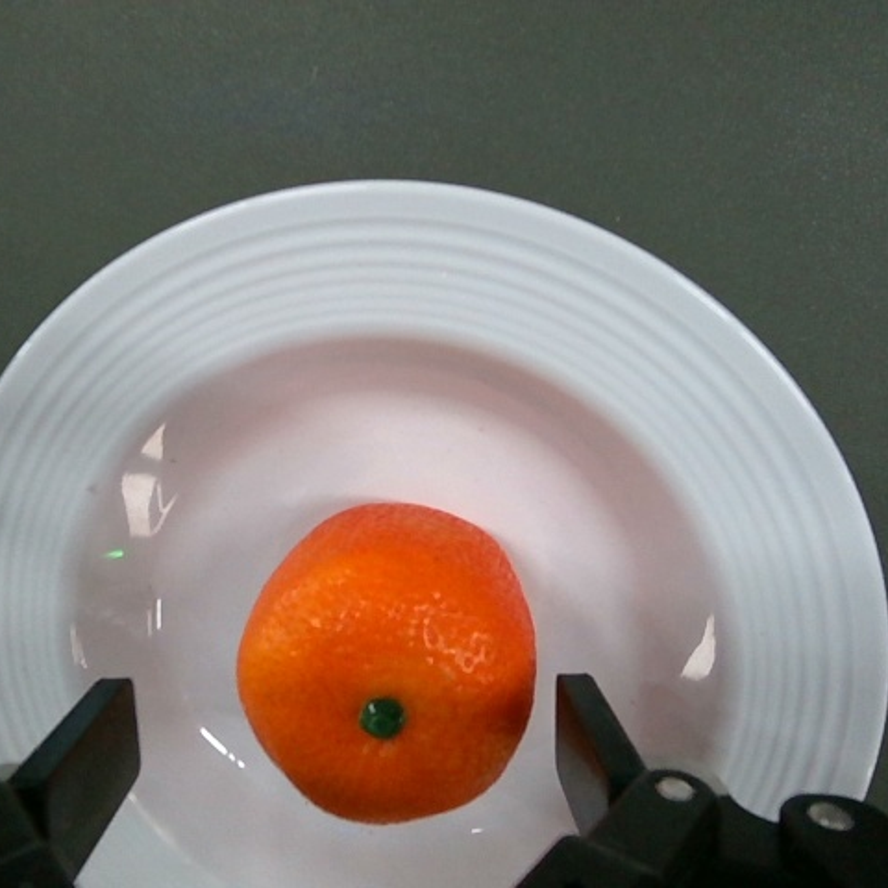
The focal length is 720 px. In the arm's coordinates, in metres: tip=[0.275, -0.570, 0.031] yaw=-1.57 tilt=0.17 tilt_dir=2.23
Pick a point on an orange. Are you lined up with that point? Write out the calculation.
Orange: at (385, 665)
Where the gripper would land: (349, 722)
Error right in the image: about 0.012 m
Error up in the image: about 0.026 m
Image right, in the arm's axes = (cos(yaw), sin(yaw)) = (cos(-1.57), sin(-1.57)) = (0.001, -1.000)
Image up, in the arm's axes = (-sin(yaw), cos(yaw)) = (1.000, 0.001)
Move = error right * image right + error up * image up = 0.012 * (0.001, -1.000) + 0.026 * (1.000, 0.001) = (0.026, -0.012) m
Target = tip + move = (0.275, -0.570) + (0.026, -0.012) = (0.301, -0.582) m
Length of the move = sqrt(0.026^2 + (-0.012)^2) = 0.029 m
Lined up (within 0.02 m)? 0.029 >= 0.02, so no
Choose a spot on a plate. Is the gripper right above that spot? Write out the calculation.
Plate: at (406, 258)
Where the gripper would land: (349, 722)
Error right in the image: about 0.014 m
Error up in the image: about 0.103 m
Image right, in the arm's axes = (cos(yaw), sin(yaw)) = (cos(-1.57), sin(-1.57)) = (0.001, -1.000)
Image up, in the arm's axes = (-sin(yaw), cos(yaw)) = (1.000, 0.001)
Move = error right * image right + error up * image up = 0.014 * (0.001, -1.000) + 0.103 * (1.000, 0.001) = (0.103, -0.014) m
Target = tip + move = (0.275, -0.570) + (0.103, -0.014) = (0.378, -0.584) m
Length of the move = sqrt(0.103^2 + (-0.014)^2) = 0.104 m
Lined up (within 0.02 m)? 0.104 >= 0.02, so no
